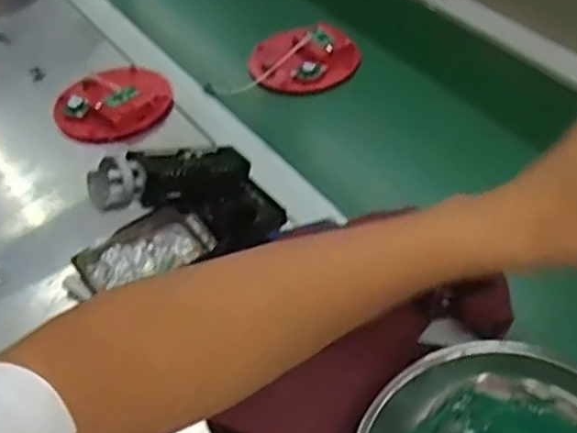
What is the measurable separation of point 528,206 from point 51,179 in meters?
0.51

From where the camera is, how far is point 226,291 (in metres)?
0.34

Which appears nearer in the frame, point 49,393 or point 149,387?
point 49,393

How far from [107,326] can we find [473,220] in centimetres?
18.9

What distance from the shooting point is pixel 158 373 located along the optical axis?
1.095ft

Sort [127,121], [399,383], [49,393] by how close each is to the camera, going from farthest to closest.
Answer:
1. [127,121]
2. [399,383]
3. [49,393]

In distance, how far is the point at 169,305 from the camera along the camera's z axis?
32.5cm

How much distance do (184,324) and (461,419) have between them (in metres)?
0.23

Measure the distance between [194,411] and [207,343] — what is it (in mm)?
40

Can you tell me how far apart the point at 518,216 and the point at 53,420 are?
241 millimetres

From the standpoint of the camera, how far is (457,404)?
1.503ft

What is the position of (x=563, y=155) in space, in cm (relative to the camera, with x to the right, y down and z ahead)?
(14.7, -3.3, 35.5)

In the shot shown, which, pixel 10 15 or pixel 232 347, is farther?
pixel 10 15

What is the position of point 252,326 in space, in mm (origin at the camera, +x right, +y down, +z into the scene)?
(-18, 55, 348)

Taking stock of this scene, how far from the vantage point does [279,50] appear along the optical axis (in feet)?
2.59

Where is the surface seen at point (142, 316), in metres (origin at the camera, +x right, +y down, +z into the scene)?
(-0.067, 0.046, 0.321)

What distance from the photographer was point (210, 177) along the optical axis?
55.2cm

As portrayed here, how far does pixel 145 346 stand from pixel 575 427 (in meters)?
0.28

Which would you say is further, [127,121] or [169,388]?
[127,121]

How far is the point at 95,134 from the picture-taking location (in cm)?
72.6

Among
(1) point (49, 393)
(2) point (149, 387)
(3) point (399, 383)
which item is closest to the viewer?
(1) point (49, 393)

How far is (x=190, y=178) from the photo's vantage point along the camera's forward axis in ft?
1.79

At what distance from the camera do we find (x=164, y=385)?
339 mm
